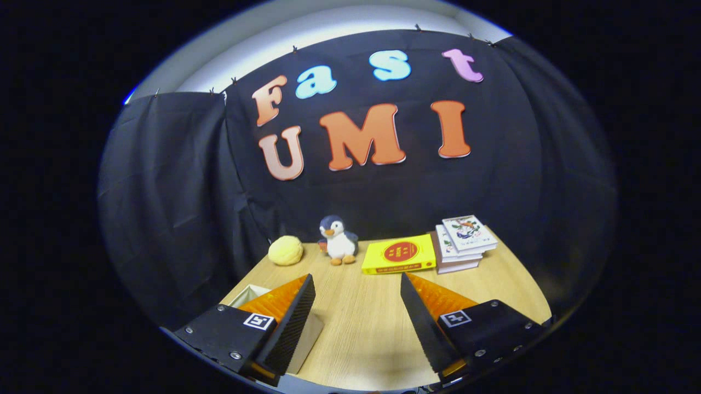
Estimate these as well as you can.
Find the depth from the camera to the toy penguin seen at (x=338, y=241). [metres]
About 0.696 metres

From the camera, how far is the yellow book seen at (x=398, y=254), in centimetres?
About 60.3 centimetres

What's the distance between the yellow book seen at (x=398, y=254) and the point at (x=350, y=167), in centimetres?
About 49.4 centimetres

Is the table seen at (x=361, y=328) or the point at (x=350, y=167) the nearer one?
The table seen at (x=361, y=328)

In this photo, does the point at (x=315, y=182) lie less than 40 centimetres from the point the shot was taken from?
No

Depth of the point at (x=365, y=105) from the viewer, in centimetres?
About 70.3 centimetres

